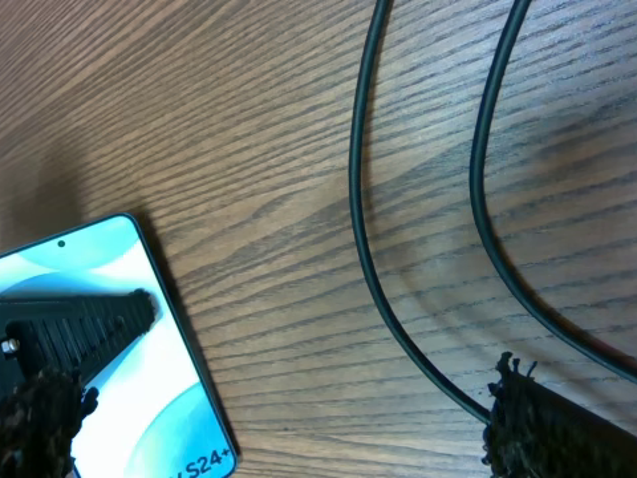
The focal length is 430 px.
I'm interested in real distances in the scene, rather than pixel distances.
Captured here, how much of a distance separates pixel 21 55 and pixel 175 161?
0.429ft

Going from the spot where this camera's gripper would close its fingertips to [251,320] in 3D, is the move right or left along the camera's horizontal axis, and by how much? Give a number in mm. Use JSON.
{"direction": "left", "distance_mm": 28}

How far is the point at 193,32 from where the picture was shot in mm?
192

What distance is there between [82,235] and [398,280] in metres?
0.162

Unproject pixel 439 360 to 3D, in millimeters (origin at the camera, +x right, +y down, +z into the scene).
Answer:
(50, 50, 181)

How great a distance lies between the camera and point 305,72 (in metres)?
0.175

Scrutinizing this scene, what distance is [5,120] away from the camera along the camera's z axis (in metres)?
0.264

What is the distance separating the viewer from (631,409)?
15.6 centimetres

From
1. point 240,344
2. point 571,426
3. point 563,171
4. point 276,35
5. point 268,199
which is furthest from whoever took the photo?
point 240,344

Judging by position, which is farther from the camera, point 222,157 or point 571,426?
point 222,157

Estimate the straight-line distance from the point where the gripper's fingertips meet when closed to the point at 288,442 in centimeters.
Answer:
15.1

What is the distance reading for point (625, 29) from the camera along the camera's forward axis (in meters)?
0.132

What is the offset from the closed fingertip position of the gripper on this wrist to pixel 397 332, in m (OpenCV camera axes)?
(0.038, 0.003, 0.083)

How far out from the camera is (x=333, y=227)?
0.186 m

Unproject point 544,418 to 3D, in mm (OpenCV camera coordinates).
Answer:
(41, 32, 80)

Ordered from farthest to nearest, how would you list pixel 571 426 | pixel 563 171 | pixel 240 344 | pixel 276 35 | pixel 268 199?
pixel 240 344, pixel 268 199, pixel 276 35, pixel 563 171, pixel 571 426

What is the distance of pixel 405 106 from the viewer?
6.40 inches

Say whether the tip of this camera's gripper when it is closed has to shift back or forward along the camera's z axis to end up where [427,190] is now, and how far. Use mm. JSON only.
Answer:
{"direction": "forward", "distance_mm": 72}

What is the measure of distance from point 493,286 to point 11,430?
0.499 ft

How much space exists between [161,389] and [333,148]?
0.165m

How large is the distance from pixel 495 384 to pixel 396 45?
135 mm

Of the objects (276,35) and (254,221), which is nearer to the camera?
(276,35)

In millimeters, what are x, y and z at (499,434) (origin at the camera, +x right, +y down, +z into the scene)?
(39, 43, 97)

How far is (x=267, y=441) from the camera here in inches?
9.19

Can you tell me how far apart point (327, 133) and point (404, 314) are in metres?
0.081

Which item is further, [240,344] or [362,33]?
[240,344]

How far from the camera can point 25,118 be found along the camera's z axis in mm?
256
